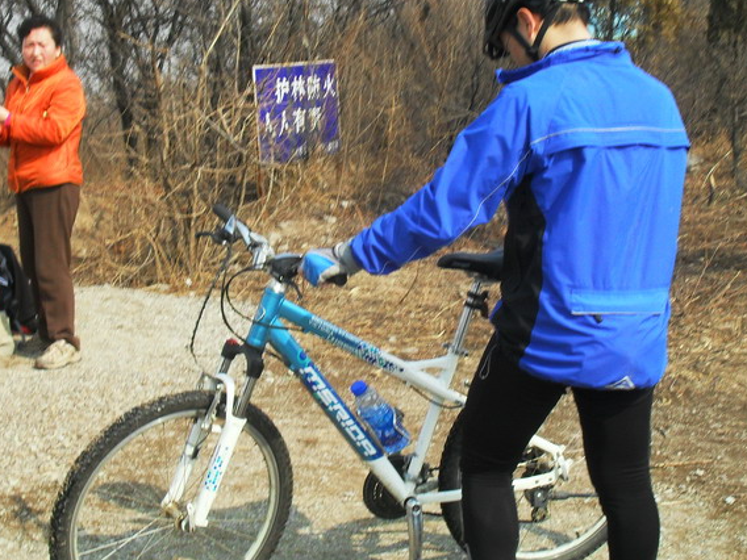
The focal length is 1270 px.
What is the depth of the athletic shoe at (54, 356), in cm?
598.0
